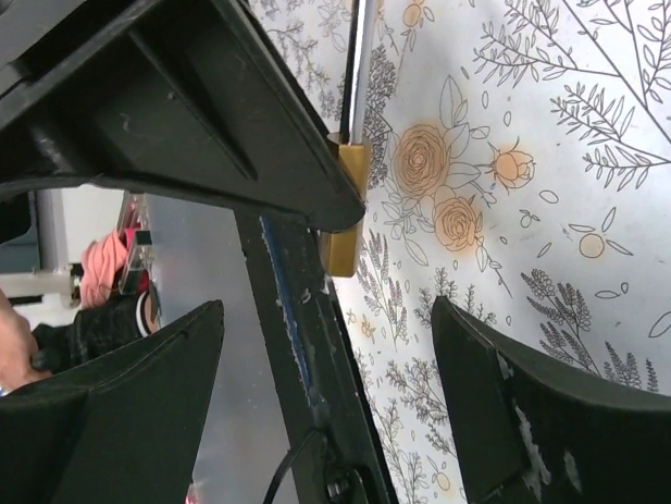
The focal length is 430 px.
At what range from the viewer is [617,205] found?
153mm

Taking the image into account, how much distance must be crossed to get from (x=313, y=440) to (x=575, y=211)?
260 millimetres

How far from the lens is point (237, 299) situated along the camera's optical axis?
453 mm

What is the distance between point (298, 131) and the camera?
0.124m

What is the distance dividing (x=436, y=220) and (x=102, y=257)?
3.077ft

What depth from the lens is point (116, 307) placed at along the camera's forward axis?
2.991 ft

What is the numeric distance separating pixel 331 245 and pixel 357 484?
21.8cm

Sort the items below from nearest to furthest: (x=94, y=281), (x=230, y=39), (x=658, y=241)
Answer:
(x=230, y=39), (x=658, y=241), (x=94, y=281)

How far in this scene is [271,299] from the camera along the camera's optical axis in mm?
383

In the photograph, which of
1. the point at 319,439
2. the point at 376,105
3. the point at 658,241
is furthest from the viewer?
the point at 319,439

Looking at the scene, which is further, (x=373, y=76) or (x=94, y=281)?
(x=94, y=281)

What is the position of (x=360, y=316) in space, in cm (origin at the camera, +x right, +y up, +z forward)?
(1.6, -4.2, 27.9)

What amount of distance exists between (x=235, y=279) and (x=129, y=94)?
34.5 cm

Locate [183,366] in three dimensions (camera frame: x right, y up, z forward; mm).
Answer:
(-39, -29, 109)

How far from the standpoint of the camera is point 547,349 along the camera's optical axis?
6.98 inches

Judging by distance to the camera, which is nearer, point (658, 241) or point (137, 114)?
point (137, 114)

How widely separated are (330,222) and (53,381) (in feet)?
0.272

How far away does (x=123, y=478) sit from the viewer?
0.257 feet

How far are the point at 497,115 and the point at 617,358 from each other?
11.0 cm

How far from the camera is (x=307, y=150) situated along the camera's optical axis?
0.414ft

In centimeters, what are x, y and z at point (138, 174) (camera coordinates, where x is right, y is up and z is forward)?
(-5.8, 2.3, 12.6)

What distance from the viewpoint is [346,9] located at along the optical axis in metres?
0.272

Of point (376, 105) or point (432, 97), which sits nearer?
point (432, 97)
